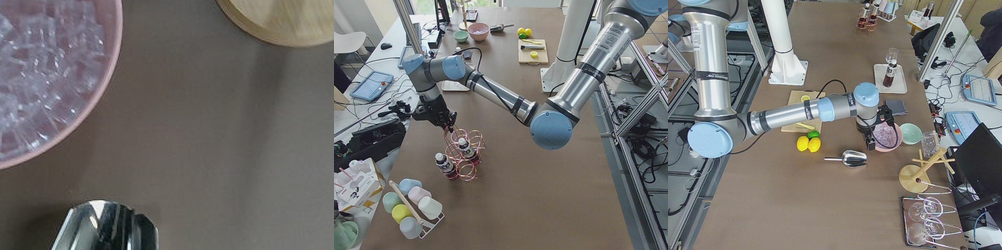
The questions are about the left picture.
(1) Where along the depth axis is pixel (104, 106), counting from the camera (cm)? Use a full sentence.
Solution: Pixel (104, 106) lies at roughly 41.4 cm from the camera.
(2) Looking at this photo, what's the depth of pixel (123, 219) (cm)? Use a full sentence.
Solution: The distance between the lens and pixel (123, 219) is 38.8 cm.
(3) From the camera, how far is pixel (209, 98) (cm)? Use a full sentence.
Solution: The scene depth at pixel (209, 98) is 42.2 cm.
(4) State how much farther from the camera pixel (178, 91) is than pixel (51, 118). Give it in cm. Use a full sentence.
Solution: With pixel (51, 118) set to zero depth, pixel (178, 91) sits at 7.7 cm.
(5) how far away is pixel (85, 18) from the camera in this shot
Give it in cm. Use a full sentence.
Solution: Pixel (85, 18) sits 37.3 cm from the camera.
